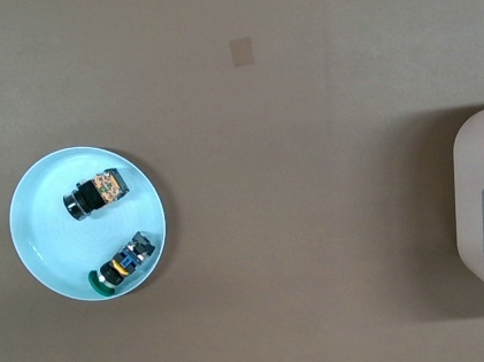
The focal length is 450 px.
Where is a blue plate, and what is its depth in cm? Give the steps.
Location: (60, 248)
Edges: (31, 167), (143, 279)
Size in pixels = √((143 − 31)² + (279 − 167)²) = 158 px
Actual size ≈ 18.7 cm
Depth = focal length × actual size / size in pixels = 450 × 18.7 / 158 = 53.3 cm
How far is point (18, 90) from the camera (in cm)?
52.0
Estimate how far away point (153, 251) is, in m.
0.526
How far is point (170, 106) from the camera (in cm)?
51.9
